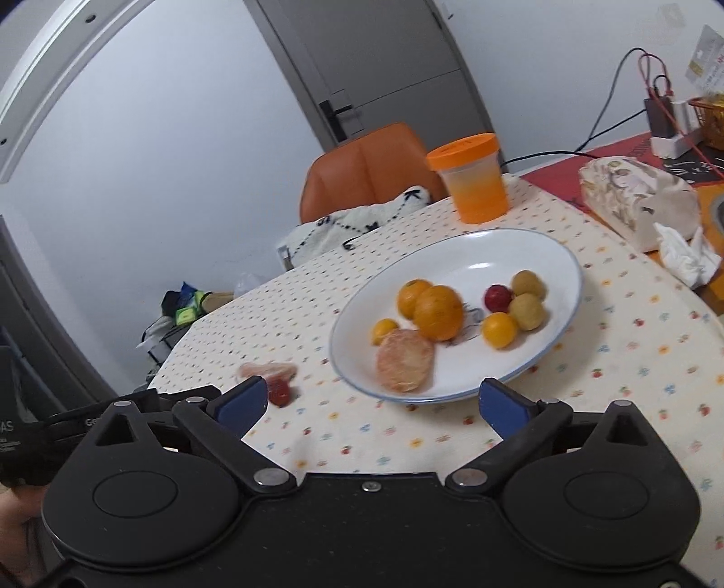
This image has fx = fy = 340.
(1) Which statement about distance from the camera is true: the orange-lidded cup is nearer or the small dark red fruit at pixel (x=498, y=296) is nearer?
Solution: the small dark red fruit is nearer
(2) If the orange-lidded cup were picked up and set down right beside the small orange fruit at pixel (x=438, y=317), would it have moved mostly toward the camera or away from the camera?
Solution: toward the camera
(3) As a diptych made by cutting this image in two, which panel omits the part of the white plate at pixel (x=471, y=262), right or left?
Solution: left
